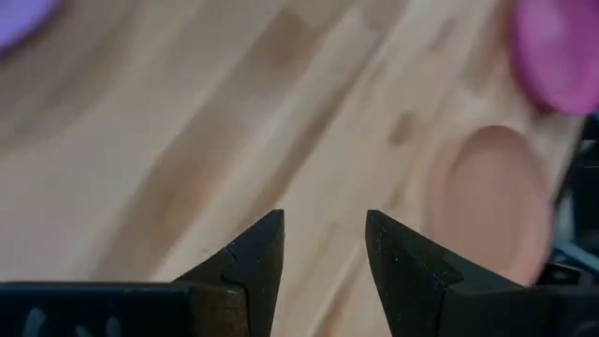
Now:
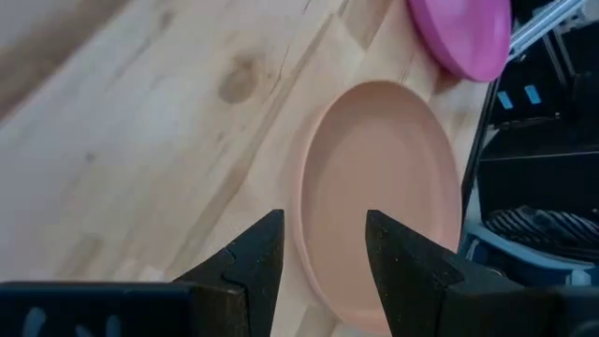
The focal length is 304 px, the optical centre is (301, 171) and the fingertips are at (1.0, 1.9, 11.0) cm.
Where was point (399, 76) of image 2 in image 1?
[503, 117]
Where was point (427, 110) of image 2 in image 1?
[524, 143]
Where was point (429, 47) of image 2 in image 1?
[529, 89]
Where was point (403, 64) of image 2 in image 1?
[506, 105]
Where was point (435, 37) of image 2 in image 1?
[535, 84]
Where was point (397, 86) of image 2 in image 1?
[504, 128]
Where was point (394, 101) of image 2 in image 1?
[502, 140]
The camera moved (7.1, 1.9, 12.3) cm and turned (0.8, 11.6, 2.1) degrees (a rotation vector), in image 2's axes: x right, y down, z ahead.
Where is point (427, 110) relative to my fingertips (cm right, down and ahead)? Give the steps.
In image 1: (524, 143)
Lens distortion: small
With the camera's turn undone = (524, 143) rotated by (-0.8, -11.6, -2.1) degrees = (439, 144)
Disparity in y = 144 − 110 = 34 px
Pixels from centre = 144 − 171 = -27 px
Depth = (focal length × move down − pixels from centre × move ahead) / disparity = (304 × 1.9 − (-27) × 12.3) / 34 = (577.6 − (-332.1)) / 34 = 909.7 / 34 = 26.8 cm
Right of the camera = (x − centre x) × depth / focal length = (427 − 301) × 26.8 / 304 = 11.1 cm
Down from the camera = (y − centre y) × depth / focal length = (110 − 171) × 26.8 / 304 = -5.4 cm
From the fingertips = (right, down, depth) − fingertips = (11.1, -5.4, 26.8) − (1.0, 1.9, 11.0) = (10.1, -7.3, 15.8) cm
Between the fingers? no
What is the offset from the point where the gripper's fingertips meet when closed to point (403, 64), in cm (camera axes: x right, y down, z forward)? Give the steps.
In image 1: (506, 105)
Lens distortion: small
With the camera's turn undone = (506, 105) rotated by (-0.8, -11.6, -2.1) degrees = (424, 110)
Disparity in y = 110 − 64 = 46 px
Pixels from centre = 110 − 171 = -61 px
Depth = (focal length × move down − pixels from centre × move ahead) / disparity = (304 × 1.9 − (-61) × 12.3) / 46 = (577.6 − (-750.3)) / 46 = 1327.9 / 46 = 28.9 cm
Right of the camera ≈ 9.8 cm
Down from the camera ≈ -10.3 cm
From the fingertips = (right, down, depth) − fingertips = (9.8, -10.3, 28.9) − (1.0, 1.9, 11.0) = (8.8, -12.2, 17.9) cm
Between the fingers? no
